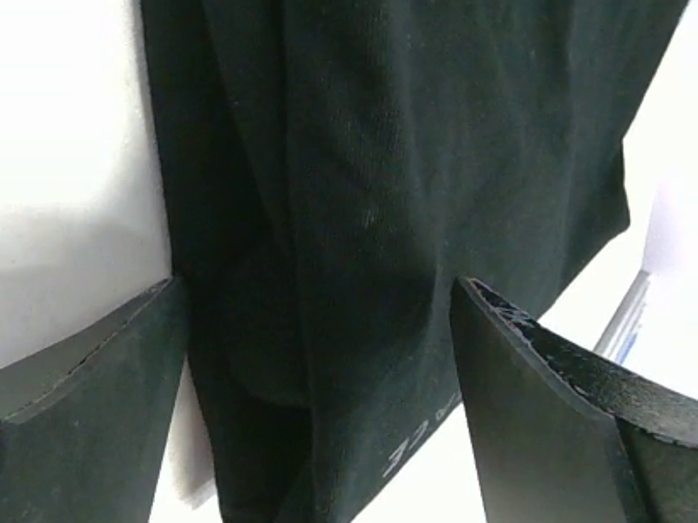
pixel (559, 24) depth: 21.4 centimetres.
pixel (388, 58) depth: 12.0 centimetres.
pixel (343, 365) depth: 14.1 centimetres.
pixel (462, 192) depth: 19.4 centimetres.
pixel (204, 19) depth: 11.8 centimetres.
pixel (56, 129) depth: 11.1 centimetres.
